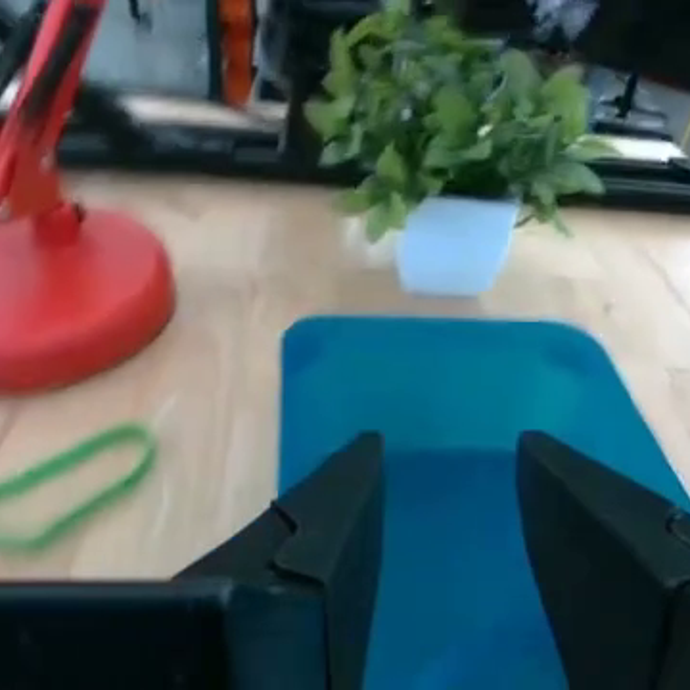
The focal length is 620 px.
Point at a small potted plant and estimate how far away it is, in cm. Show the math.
Pixel: (437, 114)
Opposite edges: (341, 209), (537, 71)
Apparent size = sqrt((537 - 341)**2 + (209 - 71)**2) = 240 px
True size ~ 11.3 cm
Distance from the camera = focal length * true size / apparent size = 620 * 11.3 / 240 = 29.2 cm
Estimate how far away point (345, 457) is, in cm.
9.2
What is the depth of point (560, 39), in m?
0.168
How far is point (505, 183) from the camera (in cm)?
32.4
